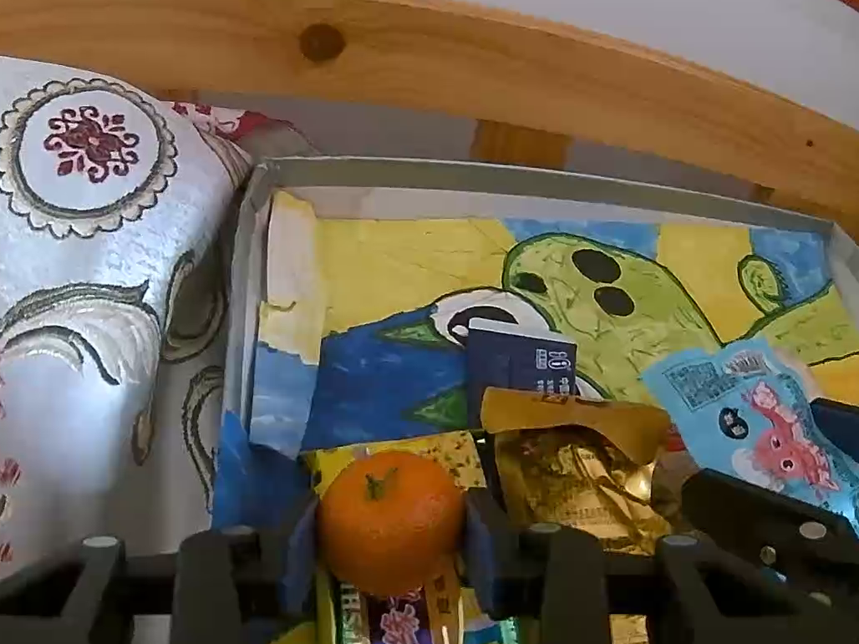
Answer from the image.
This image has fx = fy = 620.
Q1. Edge to edge, how wide is the small orange at (393, 513)? Answer in a sentence.
A1. My estimate is 32 millimeters.

Q2. Find the distance between the small orange at (393, 513) and the camera. Tell me briefly.
A2. Maybe 134 millimeters.

